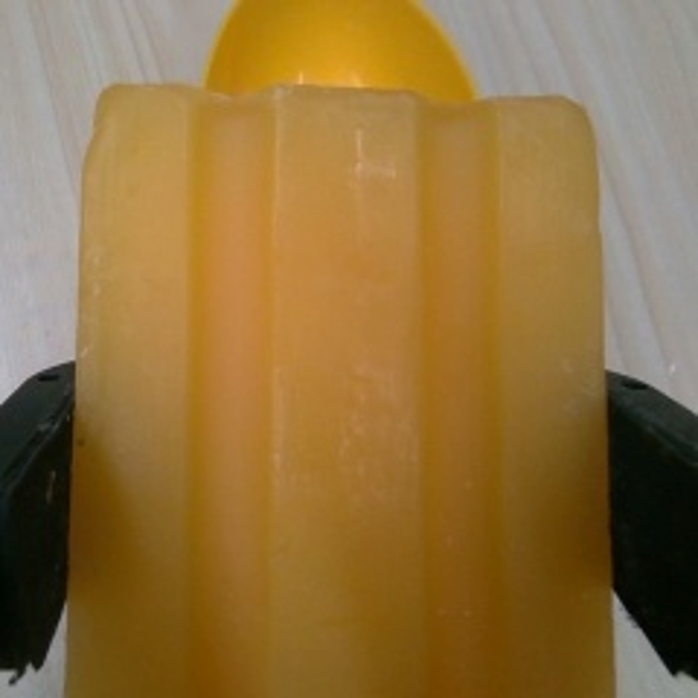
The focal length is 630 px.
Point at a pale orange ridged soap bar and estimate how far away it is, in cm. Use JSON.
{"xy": [335, 394], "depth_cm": 7.4}
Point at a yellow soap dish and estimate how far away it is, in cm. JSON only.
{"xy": [338, 45], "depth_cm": 17.2}
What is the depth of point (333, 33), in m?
0.172
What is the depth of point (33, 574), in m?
0.069
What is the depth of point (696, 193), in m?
0.226
